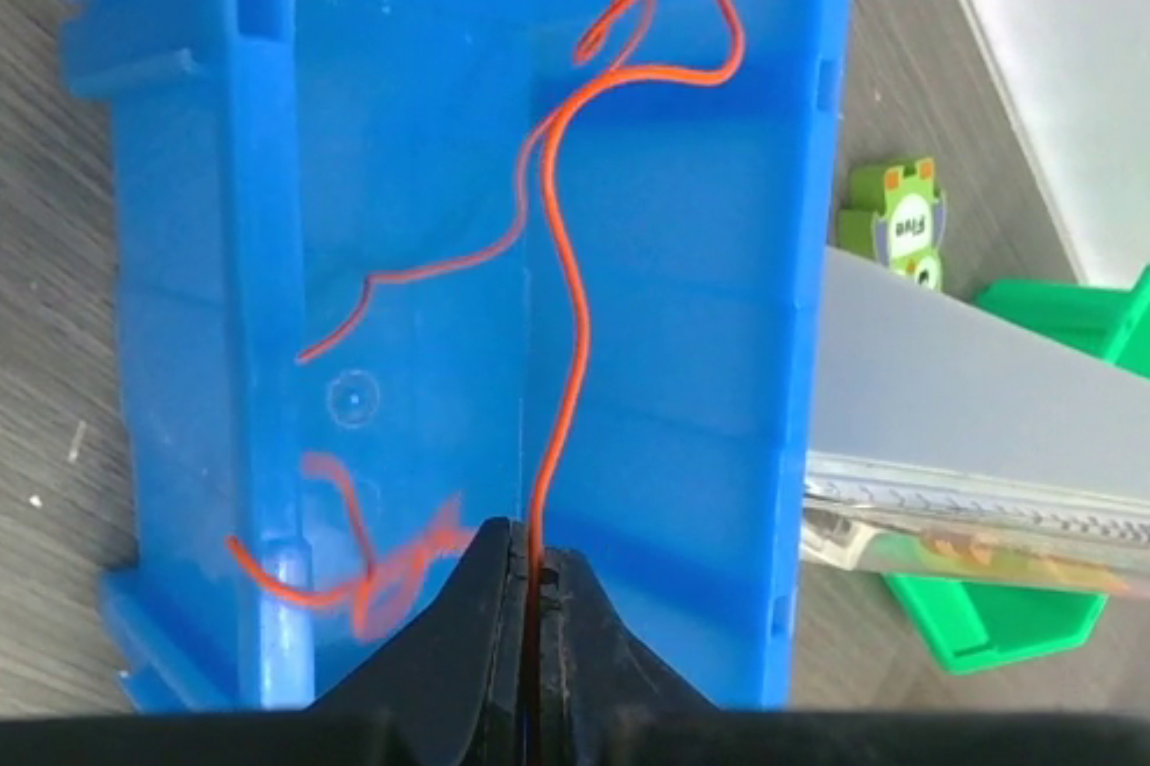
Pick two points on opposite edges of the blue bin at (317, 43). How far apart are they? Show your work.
True size ~ 17.0 cm
Edges: (117, 292), (815, 292)
Apparent size = 815 - 117 = 698 px
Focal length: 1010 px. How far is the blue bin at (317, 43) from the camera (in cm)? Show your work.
Distance from the camera = focal length * true size / apparent size = 1010 * 17.0 / 698 = 24.6 cm
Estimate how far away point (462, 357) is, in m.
0.322
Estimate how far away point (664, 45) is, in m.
0.268
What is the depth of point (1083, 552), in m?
0.280
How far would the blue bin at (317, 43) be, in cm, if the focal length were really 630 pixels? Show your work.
Distance from the camera = focal length * true size / apparent size = 630 * 17.0 / 698 = 15.3 cm
